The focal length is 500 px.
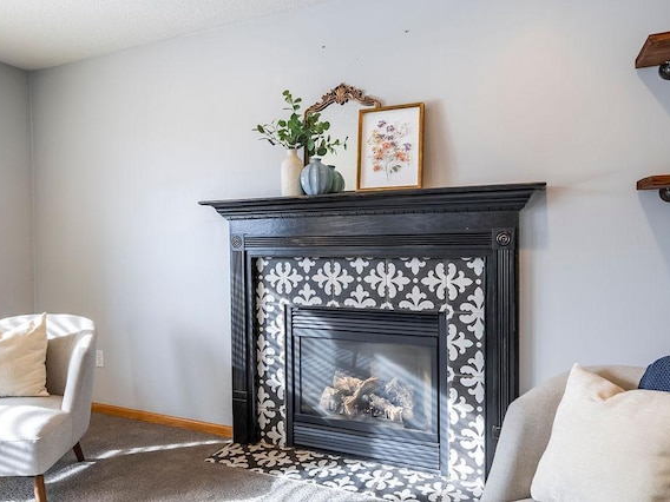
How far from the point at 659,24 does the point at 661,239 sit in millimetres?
921

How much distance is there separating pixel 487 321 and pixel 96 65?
314 centimetres

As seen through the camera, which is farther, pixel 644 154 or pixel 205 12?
pixel 205 12

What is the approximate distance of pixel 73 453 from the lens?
2823mm

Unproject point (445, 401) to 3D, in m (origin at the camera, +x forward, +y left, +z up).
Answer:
(2.49, -0.55, -0.76)

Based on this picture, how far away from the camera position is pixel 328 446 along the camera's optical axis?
2.77 meters

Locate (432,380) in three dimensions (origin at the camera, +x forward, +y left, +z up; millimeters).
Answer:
(2548, -500, -662)

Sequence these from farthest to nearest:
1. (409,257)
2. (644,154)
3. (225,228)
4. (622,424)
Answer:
1. (225,228)
2. (409,257)
3. (644,154)
4. (622,424)

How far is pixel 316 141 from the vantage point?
9.06 feet

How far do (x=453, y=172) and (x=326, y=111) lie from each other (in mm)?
798

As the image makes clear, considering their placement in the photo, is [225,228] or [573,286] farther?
[225,228]

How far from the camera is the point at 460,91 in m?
2.45

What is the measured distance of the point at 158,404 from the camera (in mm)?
3344

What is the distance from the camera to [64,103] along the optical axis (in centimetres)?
368

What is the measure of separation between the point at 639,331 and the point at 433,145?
127cm

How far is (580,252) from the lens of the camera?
2236mm

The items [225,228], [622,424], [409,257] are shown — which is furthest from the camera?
[225,228]

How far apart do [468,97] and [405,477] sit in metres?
1.91

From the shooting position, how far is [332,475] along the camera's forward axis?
2.51 metres

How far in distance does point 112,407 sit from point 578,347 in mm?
3029

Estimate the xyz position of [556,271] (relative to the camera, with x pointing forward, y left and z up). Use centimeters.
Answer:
(228, -102, -10)

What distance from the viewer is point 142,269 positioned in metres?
3.38

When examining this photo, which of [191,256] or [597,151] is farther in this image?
[191,256]
